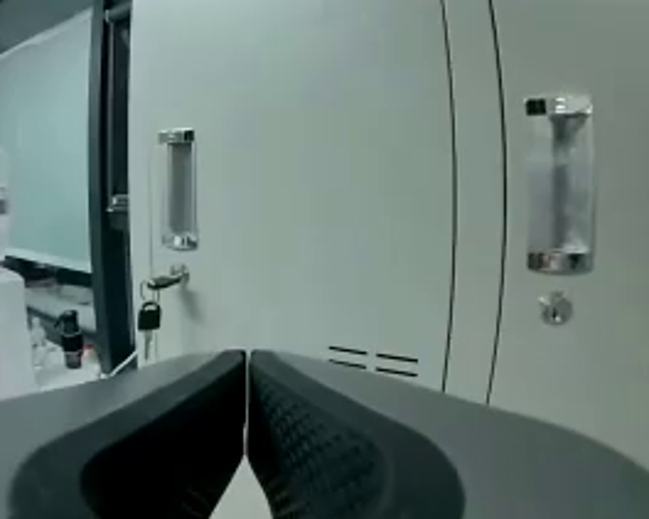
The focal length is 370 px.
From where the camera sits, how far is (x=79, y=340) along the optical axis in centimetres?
140.7

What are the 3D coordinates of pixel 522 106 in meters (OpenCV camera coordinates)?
(0.128, -0.089, 0.213)

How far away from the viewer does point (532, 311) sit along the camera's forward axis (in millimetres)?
239

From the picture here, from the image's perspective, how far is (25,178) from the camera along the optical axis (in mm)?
1597

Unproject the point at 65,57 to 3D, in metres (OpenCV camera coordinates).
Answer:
(-1.255, -0.946, 1.345)

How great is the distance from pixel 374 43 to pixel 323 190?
111 millimetres

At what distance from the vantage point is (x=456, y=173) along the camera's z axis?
235 millimetres

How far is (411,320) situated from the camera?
0.266 metres

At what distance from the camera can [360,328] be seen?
10.98 inches

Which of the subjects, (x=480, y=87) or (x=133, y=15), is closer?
(x=480, y=87)

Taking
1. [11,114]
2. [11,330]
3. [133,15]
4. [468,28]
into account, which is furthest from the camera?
[11,114]

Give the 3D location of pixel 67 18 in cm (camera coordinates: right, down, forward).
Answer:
(-129.1, -118.9, 133.2)

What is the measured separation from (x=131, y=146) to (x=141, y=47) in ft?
0.330

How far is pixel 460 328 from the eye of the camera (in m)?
0.256

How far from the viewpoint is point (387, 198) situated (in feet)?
0.830

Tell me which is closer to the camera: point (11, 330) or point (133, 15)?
point (133, 15)

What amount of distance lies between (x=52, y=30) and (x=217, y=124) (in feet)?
6.527

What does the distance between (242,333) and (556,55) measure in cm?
30.8

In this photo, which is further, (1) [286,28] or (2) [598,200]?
(1) [286,28]

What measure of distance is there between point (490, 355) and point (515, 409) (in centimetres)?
4.6

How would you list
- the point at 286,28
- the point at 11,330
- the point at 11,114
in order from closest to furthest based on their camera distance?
1. the point at 286,28
2. the point at 11,330
3. the point at 11,114

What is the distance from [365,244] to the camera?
0.265 meters

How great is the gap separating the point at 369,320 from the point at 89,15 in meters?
1.865
